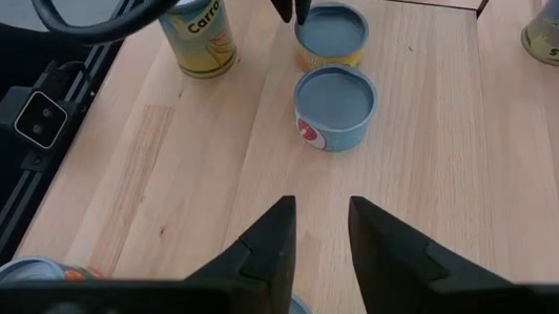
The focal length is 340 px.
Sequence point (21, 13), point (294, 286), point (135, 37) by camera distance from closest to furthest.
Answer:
point (294, 286) → point (135, 37) → point (21, 13)

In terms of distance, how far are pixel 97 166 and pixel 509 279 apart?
38.5 cm

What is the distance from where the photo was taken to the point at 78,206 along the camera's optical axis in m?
0.32

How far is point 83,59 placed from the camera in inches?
15.66

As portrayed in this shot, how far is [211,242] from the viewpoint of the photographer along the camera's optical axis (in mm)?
299

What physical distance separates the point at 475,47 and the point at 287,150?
210mm

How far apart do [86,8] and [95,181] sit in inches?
9.49

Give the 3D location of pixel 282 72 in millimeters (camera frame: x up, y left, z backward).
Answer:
(78, -3, -319)

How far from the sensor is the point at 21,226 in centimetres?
31.8

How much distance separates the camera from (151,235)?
30.5 centimetres

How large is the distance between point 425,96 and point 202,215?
0.744 feet

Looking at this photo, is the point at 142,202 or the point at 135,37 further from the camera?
the point at 135,37

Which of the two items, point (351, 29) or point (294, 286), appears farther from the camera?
point (351, 29)

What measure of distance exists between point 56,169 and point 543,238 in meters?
0.46

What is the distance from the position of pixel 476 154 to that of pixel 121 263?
1.027 feet

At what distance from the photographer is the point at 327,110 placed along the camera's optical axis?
10.58 inches

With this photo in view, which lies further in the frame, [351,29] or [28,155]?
[28,155]

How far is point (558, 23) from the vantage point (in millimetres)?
332

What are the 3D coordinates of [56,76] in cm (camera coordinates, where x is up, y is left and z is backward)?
(8.0, 22.1, -34.4)

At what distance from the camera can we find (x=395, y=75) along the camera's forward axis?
0.31m

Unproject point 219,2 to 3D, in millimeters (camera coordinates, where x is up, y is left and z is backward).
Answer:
(140, 55, -312)

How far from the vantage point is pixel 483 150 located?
0.904 feet

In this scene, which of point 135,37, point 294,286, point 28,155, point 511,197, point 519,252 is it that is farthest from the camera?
point 135,37
